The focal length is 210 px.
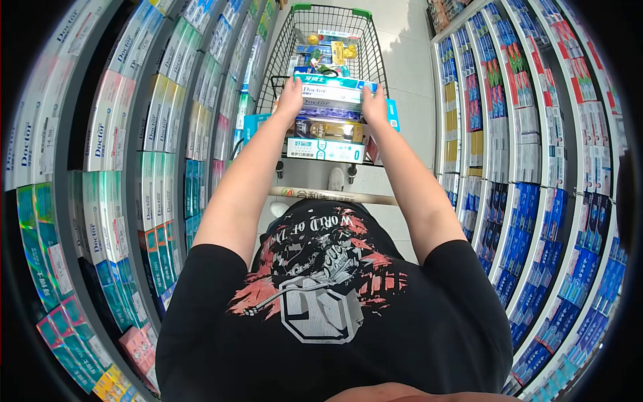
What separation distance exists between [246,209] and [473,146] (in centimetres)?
143.7

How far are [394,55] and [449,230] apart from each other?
1765 millimetres

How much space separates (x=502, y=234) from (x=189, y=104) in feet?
5.141

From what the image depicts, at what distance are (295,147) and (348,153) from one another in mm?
147

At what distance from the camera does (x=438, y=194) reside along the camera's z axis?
0.317 metres

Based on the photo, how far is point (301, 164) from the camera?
1.413m

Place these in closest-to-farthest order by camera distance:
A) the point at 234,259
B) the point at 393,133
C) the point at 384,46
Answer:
the point at 234,259 → the point at 393,133 → the point at 384,46

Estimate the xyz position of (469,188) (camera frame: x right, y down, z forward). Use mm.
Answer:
(1008, -93, 1126)

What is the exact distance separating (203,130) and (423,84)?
5.626 ft

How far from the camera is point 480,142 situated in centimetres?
100.3

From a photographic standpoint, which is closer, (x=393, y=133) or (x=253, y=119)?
(x=393, y=133)

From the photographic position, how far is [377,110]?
431mm

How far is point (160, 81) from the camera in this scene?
381 millimetres

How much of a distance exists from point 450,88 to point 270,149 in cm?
159.1

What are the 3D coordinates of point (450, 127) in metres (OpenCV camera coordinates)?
(0.990, -0.570, 1.277)

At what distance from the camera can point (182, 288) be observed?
0.189 m

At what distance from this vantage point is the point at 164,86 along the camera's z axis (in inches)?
16.24

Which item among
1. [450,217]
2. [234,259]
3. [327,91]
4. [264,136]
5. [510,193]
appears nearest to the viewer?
[234,259]

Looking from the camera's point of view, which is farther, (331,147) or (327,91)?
(331,147)

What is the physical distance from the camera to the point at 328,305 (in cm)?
23.4

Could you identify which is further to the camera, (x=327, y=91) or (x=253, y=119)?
(x=253, y=119)

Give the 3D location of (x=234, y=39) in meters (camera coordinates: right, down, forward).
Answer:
(-0.453, -0.854, 0.755)

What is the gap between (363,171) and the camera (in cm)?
140.6
